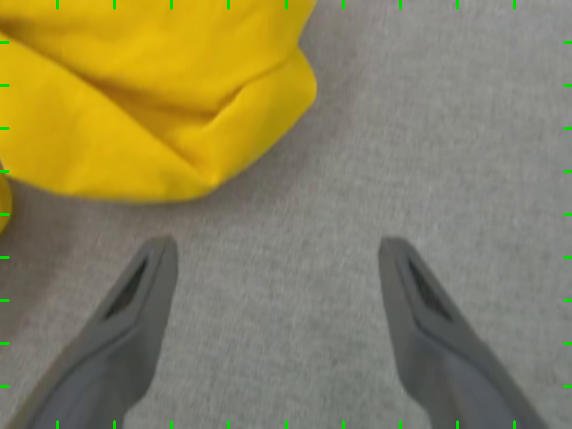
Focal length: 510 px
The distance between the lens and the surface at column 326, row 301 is 7 inches.
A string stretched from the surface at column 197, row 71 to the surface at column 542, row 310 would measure 5 inches.
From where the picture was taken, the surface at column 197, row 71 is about 6 inches away.
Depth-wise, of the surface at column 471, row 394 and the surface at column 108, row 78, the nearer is the surface at column 471, row 394.
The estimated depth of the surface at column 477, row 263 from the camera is 7 inches.
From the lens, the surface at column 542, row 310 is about 6 inches away.
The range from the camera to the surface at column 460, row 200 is 7 inches.
